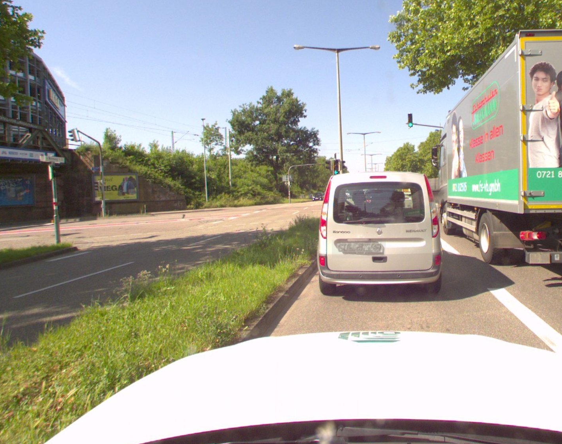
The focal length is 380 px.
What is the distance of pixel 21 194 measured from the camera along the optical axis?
40556 mm

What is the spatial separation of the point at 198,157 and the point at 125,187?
2217 cm

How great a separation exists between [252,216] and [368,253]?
23.4 m

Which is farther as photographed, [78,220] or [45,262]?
[78,220]

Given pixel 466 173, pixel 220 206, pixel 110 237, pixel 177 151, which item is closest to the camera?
pixel 466 173

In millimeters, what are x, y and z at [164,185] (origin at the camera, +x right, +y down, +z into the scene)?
(-11936, -4085, 44692)

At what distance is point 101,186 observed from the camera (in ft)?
140

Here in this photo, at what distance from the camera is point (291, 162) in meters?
68.0

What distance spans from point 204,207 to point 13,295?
37.8m

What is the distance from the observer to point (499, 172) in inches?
229

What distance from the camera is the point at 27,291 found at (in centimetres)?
824

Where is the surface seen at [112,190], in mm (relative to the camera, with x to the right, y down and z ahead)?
(-16169, -3315, 42873)

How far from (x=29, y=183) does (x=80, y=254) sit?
103ft

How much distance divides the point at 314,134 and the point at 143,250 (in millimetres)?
63924

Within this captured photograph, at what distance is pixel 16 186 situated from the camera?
40484mm

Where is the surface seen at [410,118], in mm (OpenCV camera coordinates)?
(7845, -6156, 21685)

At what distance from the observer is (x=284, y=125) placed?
7317 centimetres

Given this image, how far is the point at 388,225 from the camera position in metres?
4.91

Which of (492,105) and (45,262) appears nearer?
(492,105)

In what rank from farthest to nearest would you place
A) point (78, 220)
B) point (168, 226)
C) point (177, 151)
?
point (177, 151) → point (78, 220) → point (168, 226)

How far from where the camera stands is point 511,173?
17.2 ft

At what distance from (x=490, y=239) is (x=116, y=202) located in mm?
41438
